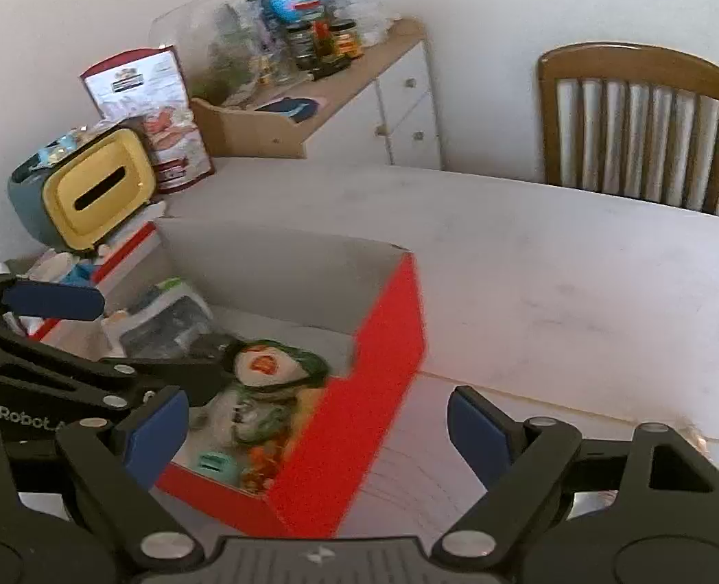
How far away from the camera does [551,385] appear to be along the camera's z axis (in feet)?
1.248

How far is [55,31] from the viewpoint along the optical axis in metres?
0.665

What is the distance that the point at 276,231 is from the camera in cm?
41.8

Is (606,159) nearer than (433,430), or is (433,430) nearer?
(433,430)

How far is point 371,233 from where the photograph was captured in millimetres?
572

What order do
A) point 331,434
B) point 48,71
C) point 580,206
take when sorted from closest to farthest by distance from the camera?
1. point 331,434
2. point 580,206
3. point 48,71

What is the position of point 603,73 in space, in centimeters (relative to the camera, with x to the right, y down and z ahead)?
(50.2, -43.4, 89.3)

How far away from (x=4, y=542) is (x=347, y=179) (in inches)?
25.67

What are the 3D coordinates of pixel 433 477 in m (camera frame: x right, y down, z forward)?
(0.054, 0.130, 0.344)

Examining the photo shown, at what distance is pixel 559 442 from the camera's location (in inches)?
3.36

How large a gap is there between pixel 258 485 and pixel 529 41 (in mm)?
1073

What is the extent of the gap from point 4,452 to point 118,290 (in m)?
0.413

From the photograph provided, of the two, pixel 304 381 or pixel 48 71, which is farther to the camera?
pixel 48 71

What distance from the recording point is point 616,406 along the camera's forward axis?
35.1 centimetres

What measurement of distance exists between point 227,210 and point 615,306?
19.59 inches

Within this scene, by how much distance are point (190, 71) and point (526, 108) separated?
76.7 centimetres

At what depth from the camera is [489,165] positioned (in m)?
1.272

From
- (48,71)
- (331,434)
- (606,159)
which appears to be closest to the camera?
(331,434)

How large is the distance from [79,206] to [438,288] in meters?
0.477

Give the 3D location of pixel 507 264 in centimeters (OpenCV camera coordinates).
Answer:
(14.6, -2.6, 49.3)

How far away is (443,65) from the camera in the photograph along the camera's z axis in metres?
1.145

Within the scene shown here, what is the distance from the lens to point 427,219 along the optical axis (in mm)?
570

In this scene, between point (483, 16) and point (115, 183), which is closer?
point (115, 183)
